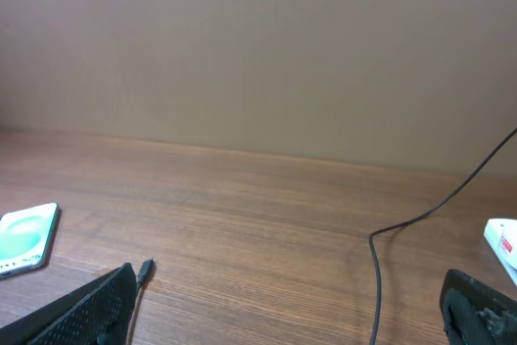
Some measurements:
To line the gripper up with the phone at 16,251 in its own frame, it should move 32.9 cm to the left and 17.7 cm down.
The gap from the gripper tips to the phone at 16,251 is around 43.7 cm.
